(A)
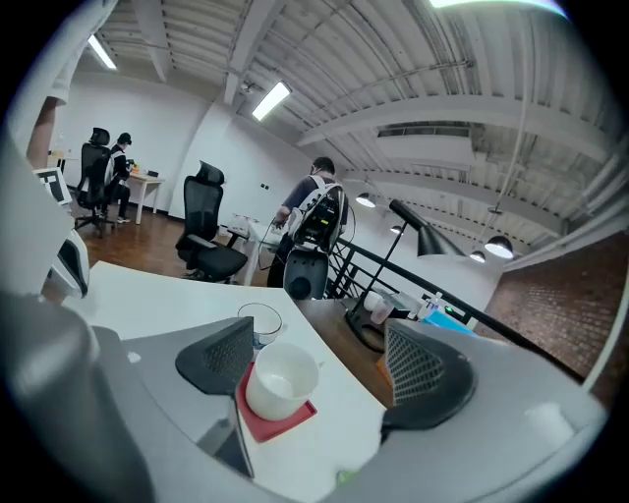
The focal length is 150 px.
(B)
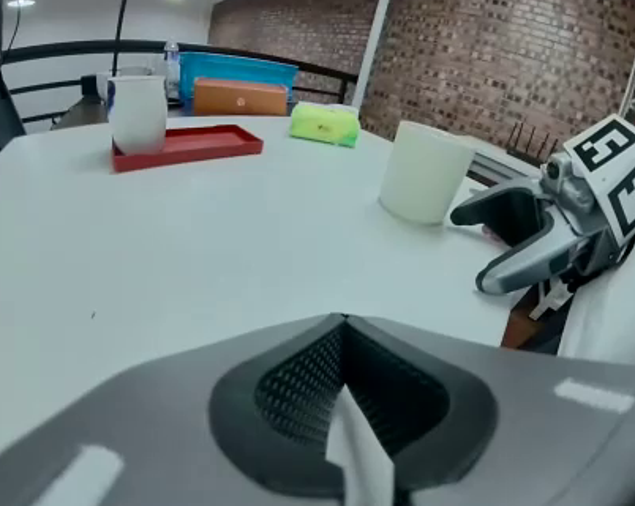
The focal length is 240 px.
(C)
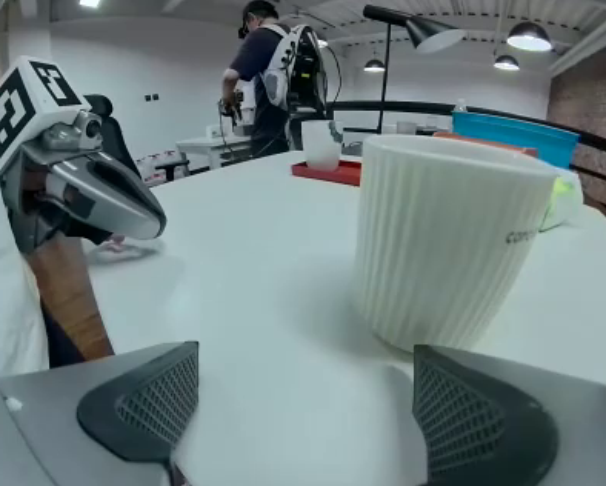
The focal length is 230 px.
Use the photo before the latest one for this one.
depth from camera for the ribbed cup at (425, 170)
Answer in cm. ~21.2 cm
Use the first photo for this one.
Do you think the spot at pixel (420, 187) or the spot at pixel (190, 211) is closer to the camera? the spot at pixel (190, 211)
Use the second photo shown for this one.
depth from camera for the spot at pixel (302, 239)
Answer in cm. ~20.2 cm
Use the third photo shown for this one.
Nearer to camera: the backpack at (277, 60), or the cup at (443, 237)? the cup
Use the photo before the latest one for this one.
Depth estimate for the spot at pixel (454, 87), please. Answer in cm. ~146.8 cm
